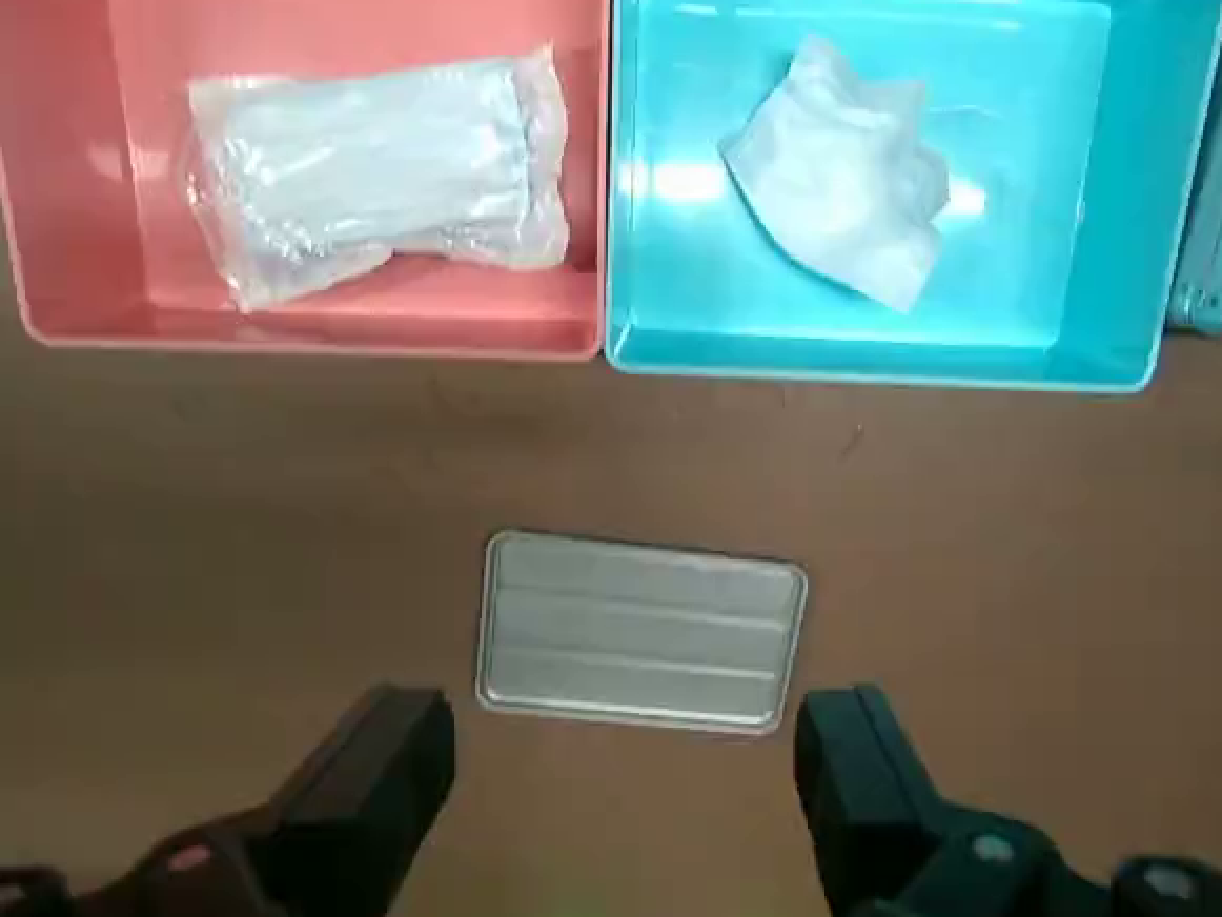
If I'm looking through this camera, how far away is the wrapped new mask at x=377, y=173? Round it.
49 centimetres
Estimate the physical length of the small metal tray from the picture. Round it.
24 centimetres
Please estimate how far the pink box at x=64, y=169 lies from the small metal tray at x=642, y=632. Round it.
47 centimetres
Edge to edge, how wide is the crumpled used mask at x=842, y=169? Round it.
13 centimetres
